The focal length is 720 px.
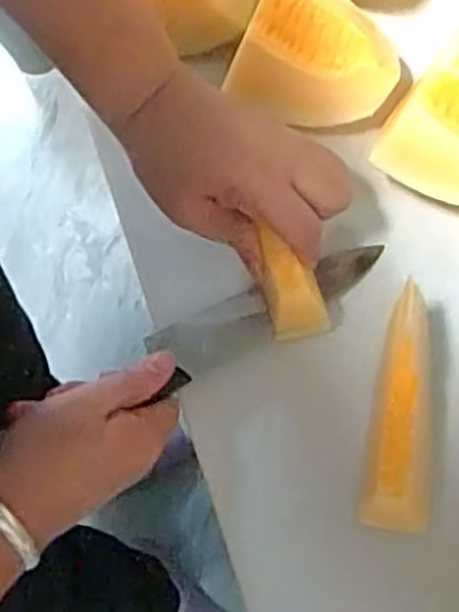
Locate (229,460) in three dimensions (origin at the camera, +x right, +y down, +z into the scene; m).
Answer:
(0.000, 0.095, 0.441)

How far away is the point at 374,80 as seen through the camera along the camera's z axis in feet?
1.462

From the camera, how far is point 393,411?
38.4 centimetres

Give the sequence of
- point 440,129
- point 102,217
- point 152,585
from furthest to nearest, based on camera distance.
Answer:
point 102,217
point 152,585
point 440,129

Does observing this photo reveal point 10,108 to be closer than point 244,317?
No

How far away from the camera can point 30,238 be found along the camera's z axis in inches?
54.75

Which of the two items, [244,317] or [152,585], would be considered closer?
[244,317]

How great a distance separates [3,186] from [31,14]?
3.712ft

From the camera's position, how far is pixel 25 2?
0.366 m

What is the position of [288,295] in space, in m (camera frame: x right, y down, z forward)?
(0.035, -0.006, 0.418)

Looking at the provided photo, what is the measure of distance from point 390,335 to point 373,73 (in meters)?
0.169

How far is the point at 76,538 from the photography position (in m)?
1.118

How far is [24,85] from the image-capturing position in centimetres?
148.8

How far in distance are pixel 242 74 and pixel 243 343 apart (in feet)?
0.555

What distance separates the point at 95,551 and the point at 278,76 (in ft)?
2.875

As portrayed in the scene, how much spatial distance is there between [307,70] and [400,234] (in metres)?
0.120

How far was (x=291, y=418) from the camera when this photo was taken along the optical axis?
0.451 meters

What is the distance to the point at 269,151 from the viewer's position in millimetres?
390

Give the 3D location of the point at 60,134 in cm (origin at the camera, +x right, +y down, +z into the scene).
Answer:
(-33.8, -34.4, 148.5)

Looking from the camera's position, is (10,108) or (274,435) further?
(10,108)

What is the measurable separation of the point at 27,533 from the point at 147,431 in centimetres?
8.0

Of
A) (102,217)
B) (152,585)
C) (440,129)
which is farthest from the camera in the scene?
(102,217)

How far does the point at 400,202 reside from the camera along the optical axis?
0.467 meters
